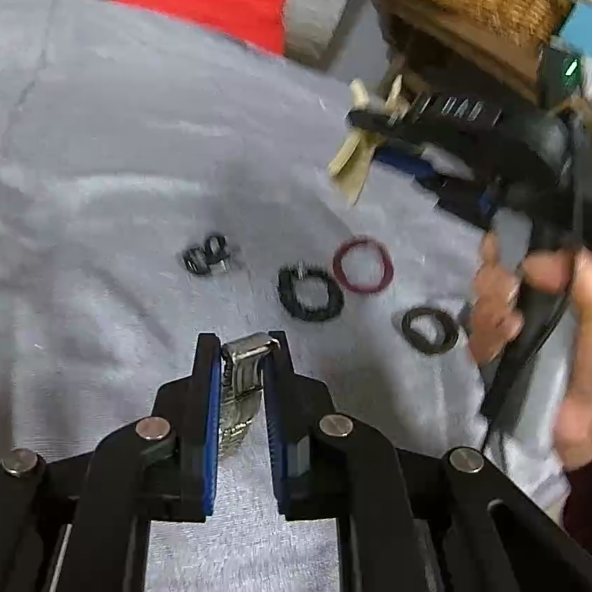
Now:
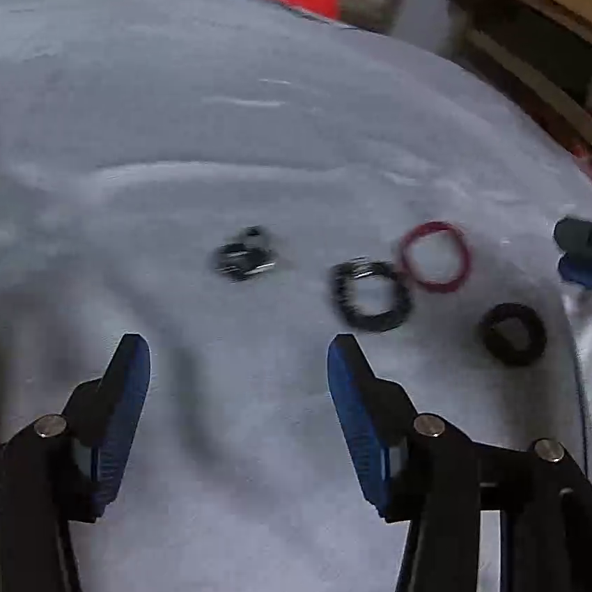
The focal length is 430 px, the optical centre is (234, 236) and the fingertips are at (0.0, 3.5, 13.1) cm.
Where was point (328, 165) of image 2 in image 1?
[274, 187]
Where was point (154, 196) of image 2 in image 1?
[125, 203]
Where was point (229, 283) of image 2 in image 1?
[194, 279]
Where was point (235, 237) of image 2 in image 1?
[198, 241]
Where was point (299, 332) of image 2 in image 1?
[253, 322]
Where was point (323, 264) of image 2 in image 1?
[270, 266]
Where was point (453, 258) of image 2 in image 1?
[378, 268]
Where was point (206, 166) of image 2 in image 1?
[169, 180]
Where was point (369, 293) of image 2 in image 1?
[308, 292]
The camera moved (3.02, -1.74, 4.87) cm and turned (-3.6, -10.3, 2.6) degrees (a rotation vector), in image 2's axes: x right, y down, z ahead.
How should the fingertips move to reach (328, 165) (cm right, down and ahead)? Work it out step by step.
In image 1: (274, 187)
Lens distortion: too large to triangulate
Estimated depth ≈ 34.8 cm
Right of the camera ≈ 7.8 cm
Down from the camera ≈ -5.9 cm
Offset = (right, down, depth) - fingertips = (7.8, -5.9, 34.8) - (0.0, 3.5, 13.1) = (7.8, -9.4, 21.7) cm
Between the fingers? no
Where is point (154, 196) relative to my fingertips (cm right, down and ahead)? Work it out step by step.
In image 1: (125, 203)
Lens distortion: small
Corrected for the turn = (125, 203) rotated by (3.6, 10.3, -2.6) degrees = (202, 180)
Parallax in x = 202 - 154 = 48 px
Pixels from centre = 202 - 234 = -32 px
Depth = (focal length * move right - pixels from centre * move ahead) / parallax = (430 * 3.02 - (-32) * 4.87) / 48 = (1298.6 - (-155.84)) / 48 = 1454.44 / 48 = 30.3 cm
Right of the camera = (x - centre x) * depth / focal length = (154 - 234) * 30.3 / 430 = -5.6 cm
Down from the camera = (y - centre y) * depth / focal length = (196 - 236) * 30.3 / 430 = -2.8 cm
Offset = (right, down, depth) - fingertips = (-5.6, -2.8, 30.3) - (0.0, 3.5, 13.1) = (-5.6, -6.3, 17.2) cm
Between the fingers? no
